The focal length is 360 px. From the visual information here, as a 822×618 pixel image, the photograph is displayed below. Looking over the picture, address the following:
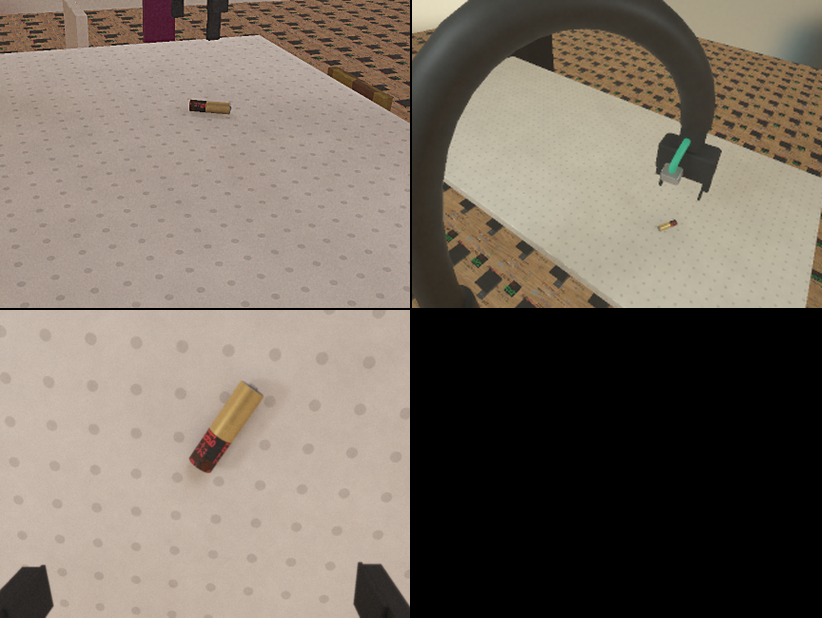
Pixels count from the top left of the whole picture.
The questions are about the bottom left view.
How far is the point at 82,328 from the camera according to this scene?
19.0 cm

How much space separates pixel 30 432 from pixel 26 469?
2.3 centimetres

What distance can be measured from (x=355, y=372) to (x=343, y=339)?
0.017 meters

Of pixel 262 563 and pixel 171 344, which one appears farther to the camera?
pixel 262 563

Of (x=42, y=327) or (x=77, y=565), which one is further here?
(x=77, y=565)

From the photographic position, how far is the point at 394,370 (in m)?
0.177

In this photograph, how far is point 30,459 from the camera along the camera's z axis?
8.50 inches

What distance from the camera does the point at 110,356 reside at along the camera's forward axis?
0.632 ft

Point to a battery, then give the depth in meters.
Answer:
(226, 427), 0.182 meters

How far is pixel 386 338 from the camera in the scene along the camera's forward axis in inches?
6.82

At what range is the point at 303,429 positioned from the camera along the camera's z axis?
19.2cm

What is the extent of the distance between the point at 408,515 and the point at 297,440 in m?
0.078

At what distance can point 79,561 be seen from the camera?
0.766 ft

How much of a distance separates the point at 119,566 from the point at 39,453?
83 mm

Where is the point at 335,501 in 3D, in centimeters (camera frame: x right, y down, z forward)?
(7.5, 2.1, 20.2)

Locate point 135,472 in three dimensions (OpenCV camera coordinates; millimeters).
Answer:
(-40, 5, 211)

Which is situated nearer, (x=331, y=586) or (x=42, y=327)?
(x=42, y=327)

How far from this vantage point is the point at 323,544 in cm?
21.1
